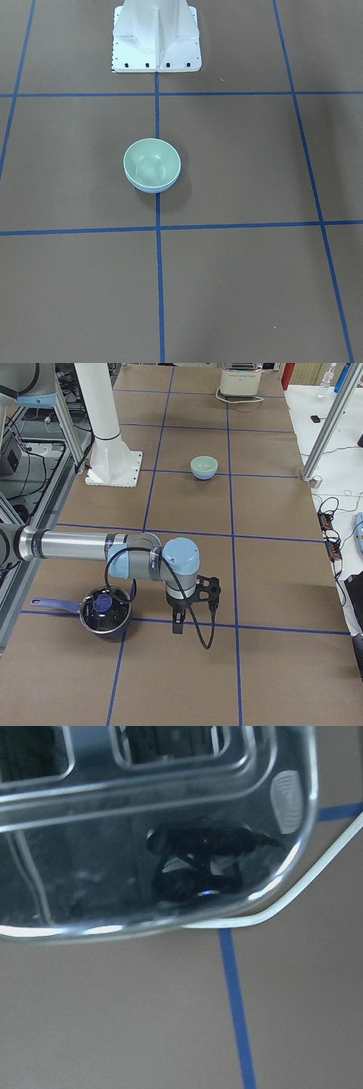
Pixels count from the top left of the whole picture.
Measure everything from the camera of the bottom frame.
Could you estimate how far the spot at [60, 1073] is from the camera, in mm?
355
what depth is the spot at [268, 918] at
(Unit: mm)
335
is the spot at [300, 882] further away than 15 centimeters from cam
yes
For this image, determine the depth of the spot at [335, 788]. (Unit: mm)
323
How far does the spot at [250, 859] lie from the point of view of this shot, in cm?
15.2
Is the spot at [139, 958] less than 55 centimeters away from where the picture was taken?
yes
